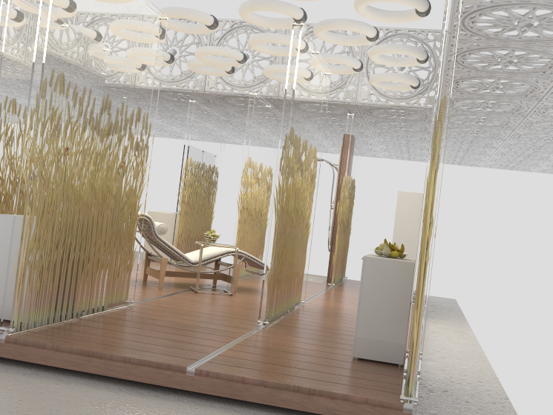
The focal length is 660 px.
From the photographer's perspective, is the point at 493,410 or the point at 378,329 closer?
the point at 493,410

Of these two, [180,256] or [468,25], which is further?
[180,256]

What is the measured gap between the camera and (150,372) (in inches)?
151

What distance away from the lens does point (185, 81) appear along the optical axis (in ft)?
35.2

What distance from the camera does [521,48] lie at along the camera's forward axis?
6246 millimetres

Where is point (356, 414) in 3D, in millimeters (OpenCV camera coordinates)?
(435, 1125, 3575)

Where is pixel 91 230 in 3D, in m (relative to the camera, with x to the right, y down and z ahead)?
(-1.40, 0.17, 4.99)

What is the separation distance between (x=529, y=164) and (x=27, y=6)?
39.5 ft

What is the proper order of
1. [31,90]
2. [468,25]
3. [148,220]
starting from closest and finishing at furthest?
[31,90] < [468,25] < [148,220]

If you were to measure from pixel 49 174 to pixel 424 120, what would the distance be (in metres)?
7.72

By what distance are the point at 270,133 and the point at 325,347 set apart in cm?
568

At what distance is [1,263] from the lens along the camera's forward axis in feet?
14.9

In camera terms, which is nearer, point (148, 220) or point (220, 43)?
point (148, 220)

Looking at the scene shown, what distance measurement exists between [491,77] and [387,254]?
3.62m

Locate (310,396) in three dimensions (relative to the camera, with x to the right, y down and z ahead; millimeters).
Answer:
(189, 1042, 3640)

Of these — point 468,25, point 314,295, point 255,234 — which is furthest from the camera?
point 255,234

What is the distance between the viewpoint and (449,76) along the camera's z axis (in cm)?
381

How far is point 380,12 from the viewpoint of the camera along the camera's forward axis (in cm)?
651

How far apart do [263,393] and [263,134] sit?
6385 millimetres

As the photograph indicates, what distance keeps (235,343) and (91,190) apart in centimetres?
156

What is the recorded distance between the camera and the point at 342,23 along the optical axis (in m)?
6.96

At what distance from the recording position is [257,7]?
6.66 metres

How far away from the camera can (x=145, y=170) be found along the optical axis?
5.82 m
